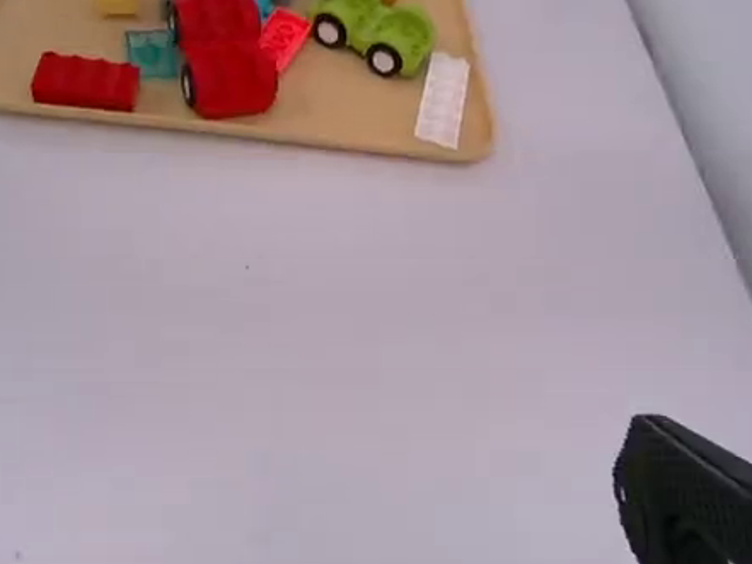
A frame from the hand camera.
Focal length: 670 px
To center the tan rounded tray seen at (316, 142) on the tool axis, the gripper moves 0.8 cm to the right and 8.3 cm down.
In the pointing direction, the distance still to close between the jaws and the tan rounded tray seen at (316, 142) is 36.1 cm.
